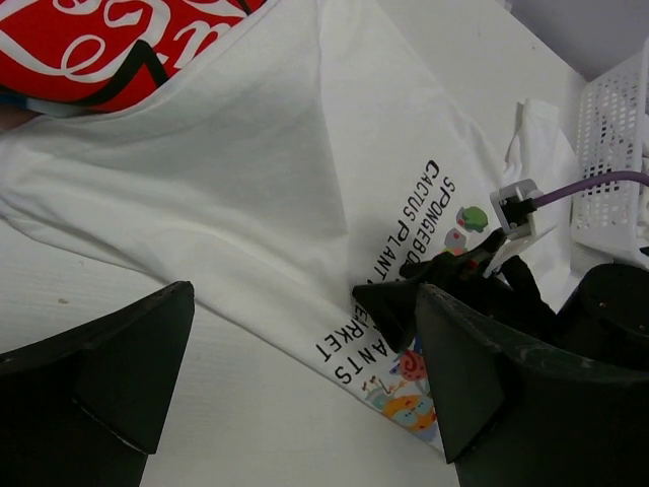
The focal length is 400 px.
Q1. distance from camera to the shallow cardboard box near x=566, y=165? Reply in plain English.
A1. I can't answer that: there isn't a shallow cardboard box in the photo.

Q2. Find a white shirt and give the pixel.
A2. x=254, y=172

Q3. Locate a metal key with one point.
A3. I don't see a metal key.

